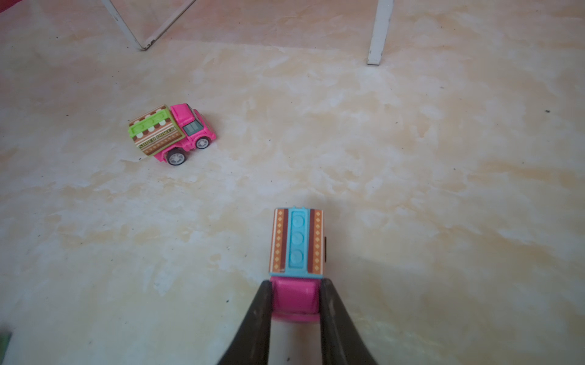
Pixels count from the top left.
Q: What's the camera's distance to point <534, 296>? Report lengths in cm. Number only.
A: 10.2
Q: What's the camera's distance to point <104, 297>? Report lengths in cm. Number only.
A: 12.4
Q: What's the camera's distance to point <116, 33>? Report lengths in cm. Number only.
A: 29.1
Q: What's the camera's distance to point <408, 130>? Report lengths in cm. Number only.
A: 15.8
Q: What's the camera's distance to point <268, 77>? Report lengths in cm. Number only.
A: 20.7
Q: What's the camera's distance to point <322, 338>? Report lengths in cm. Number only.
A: 8.7
